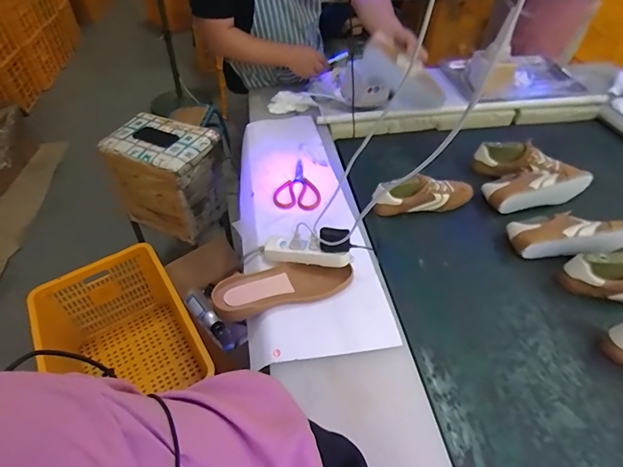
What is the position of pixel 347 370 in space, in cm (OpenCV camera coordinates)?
(5.5, 22.3, 63.4)

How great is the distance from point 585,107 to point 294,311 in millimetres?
1186

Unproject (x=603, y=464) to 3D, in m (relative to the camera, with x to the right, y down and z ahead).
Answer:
(0.433, 0.345, 0.628)

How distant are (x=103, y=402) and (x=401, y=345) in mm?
578

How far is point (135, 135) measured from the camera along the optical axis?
4.180ft

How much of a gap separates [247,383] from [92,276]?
50.49 inches

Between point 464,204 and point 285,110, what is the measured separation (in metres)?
0.604

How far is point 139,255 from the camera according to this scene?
1.390m

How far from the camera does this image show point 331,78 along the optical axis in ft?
4.281

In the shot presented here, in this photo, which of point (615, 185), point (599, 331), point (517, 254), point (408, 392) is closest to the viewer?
point (408, 392)

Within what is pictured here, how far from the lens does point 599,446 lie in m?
0.644

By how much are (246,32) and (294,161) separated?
47.2cm

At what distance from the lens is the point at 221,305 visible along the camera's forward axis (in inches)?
27.06

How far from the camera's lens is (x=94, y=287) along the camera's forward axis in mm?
1355

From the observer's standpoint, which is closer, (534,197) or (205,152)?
(534,197)

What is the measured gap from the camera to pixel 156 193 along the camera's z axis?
129.1 centimetres

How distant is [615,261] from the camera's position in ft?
2.609

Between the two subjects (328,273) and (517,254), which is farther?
(517,254)

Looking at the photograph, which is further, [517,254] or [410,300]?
[517,254]

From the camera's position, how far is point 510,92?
1.219 metres

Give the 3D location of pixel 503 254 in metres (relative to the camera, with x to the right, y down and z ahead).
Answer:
(0.428, 0.046, 0.910)

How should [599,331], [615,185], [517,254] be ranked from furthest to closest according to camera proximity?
[615,185]
[517,254]
[599,331]

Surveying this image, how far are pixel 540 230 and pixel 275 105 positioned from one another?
80.7 cm
